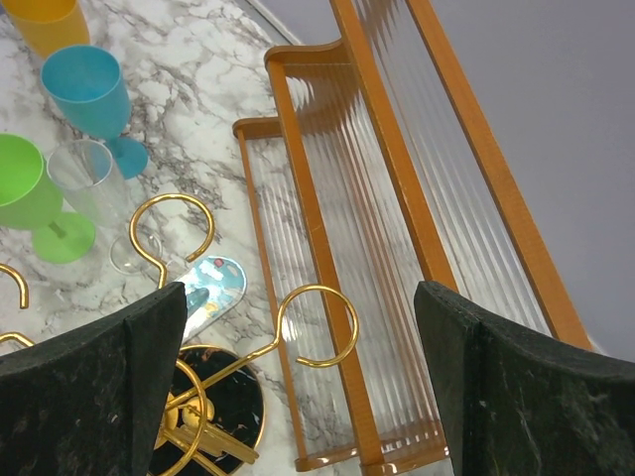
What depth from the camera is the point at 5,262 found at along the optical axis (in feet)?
1.62

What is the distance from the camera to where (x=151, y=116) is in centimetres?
62.0

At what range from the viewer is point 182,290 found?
143 millimetres

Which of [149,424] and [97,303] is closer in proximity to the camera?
[149,424]

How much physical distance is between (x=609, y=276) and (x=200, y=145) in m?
0.63

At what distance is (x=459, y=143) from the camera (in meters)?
0.34

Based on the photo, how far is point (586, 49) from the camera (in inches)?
16.43

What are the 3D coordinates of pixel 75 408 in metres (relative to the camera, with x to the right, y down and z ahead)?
(-0.049, 0.034, 0.078)

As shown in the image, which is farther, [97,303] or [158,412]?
[97,303]

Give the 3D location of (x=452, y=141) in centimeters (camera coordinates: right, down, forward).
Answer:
(11.7, -8.7, 34.2)

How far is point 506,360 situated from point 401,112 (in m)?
0.30

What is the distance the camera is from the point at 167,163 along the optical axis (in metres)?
0.59

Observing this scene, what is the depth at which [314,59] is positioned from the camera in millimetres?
516

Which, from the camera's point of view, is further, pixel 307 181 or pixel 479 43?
pixel 479 43

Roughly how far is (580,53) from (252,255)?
466 mm

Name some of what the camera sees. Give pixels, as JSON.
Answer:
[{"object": "rack", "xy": [300, 293]}]

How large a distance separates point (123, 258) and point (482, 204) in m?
0.45

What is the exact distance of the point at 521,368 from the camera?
0.07 meters
